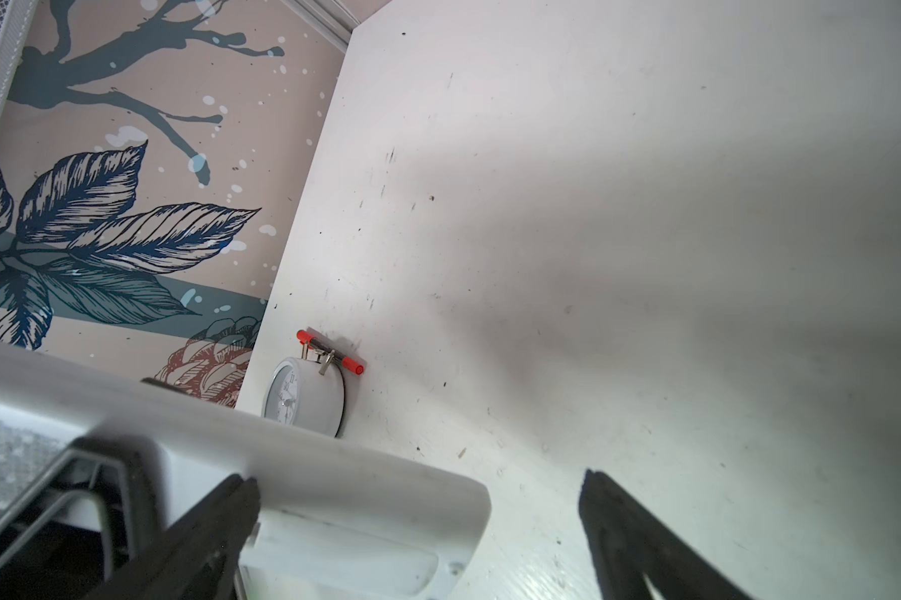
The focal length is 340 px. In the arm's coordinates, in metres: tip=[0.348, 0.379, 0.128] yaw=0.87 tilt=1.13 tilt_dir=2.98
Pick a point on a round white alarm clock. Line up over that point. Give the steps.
Round white alarm clock: at (305, 397)
Going straight down, the gripper lands at: (447, 486)
Gap right in the picture ≈ -0.211 m
Gap up in the picture ≈ 0.055 m
Picture right, in the arm's axes = (cos(yaw), sin(yaw)) = (cos(0.87), sin(0.87)) = (0.645, 0.764)
Picture up, in the arm's axes = (-sin(yaw), cos(yaw)) = (-0.764, 0.645)
Move = gap right × picture right + gap up × picture up = -0.211 × (0.645, 0.764) + 0.055 × (-0.764, 0.645) = (-0.178, -0.126) m
New position = tip + move = (0.348, 0.379) + (-0.178, -0.126) = (0.170, 0.253) m
Length of the move = √((-0.178)² + (-0.126)²) = 0.218 m
Lined up before moving (within 0.02 m)? 0.218 ≥ 0.02, so no
